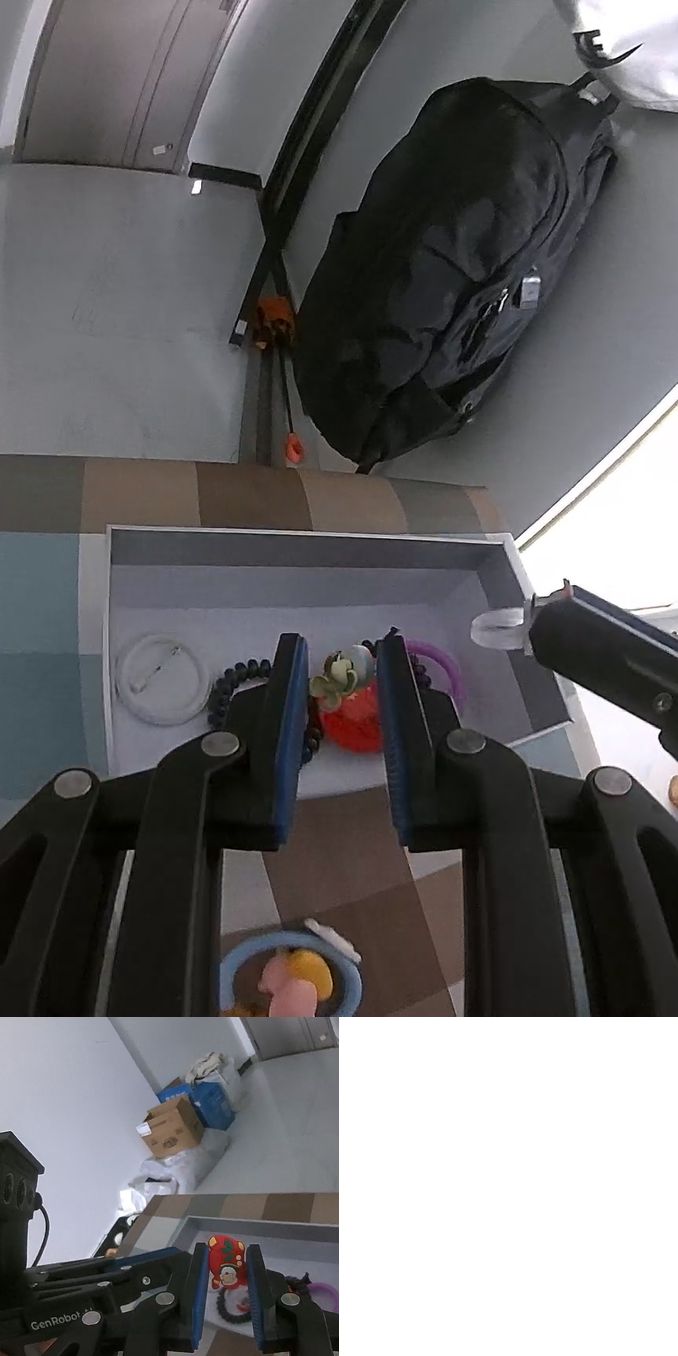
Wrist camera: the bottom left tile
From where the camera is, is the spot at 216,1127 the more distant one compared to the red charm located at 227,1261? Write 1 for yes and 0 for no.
1
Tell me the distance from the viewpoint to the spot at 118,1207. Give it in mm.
~1226 millimetres
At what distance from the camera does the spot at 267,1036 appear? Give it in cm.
~192.2 centimetres
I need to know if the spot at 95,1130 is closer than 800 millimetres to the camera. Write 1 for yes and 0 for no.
0
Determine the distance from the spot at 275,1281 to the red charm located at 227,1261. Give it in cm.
~3.5 centimetres
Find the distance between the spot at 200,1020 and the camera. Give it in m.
~1.649 metres
